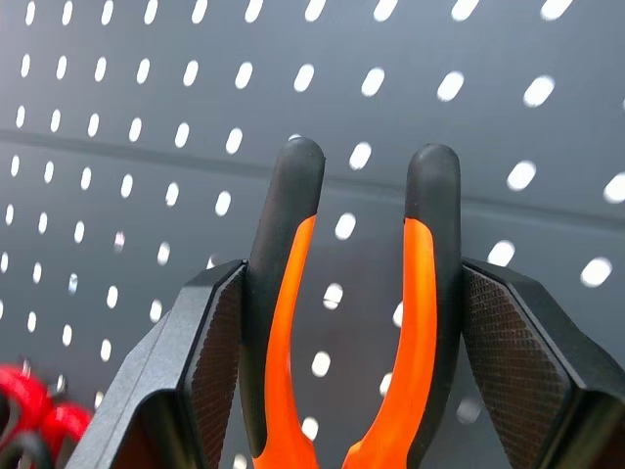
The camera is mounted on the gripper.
Query: Does the camera see the spot at (520,122) from a shorter distance than the spot at (60,111)?
Result: yes
Query: Distance between the spot at (41,304) and the spot at (470,179) please
Result: I'd say 184 millimeters.
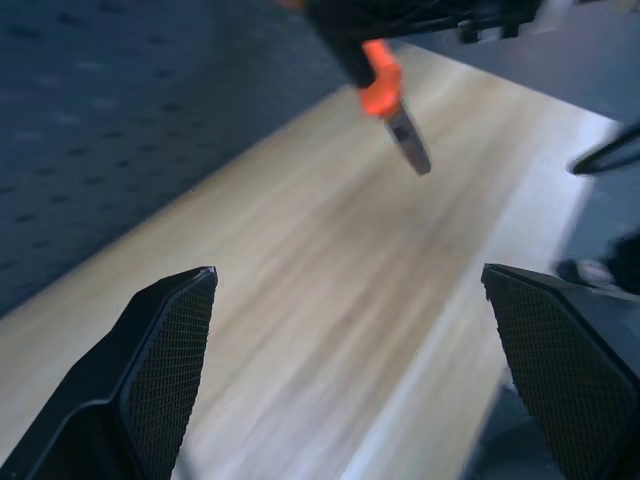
Query: Does the camera see the spot at (380,52) from a shorter distance than the spot at (89,147)?
Result: yes
Query: Distance between the spot at (96,204) and the spot at (347,182) please
Result: I'd say 210 millimeters.
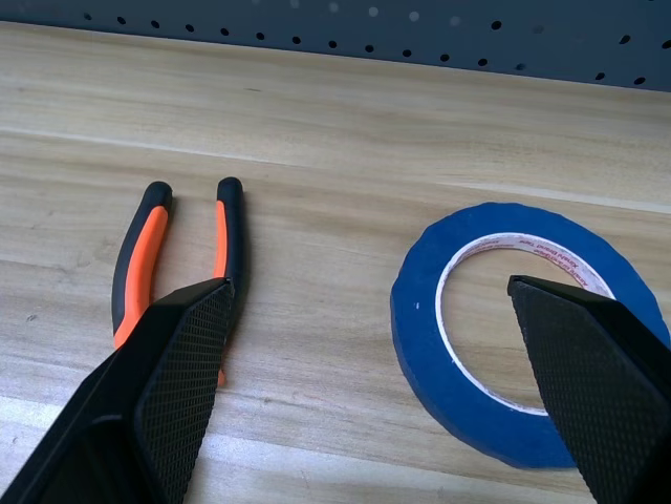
Query: Does the camera see the spot at (66,371) from a shorter distance than the spot at (200,426)?
Result: no
Query: Distance between the spot at (118,103) and the spot at (234,69) please
Result: I'd say 76 millimeters.
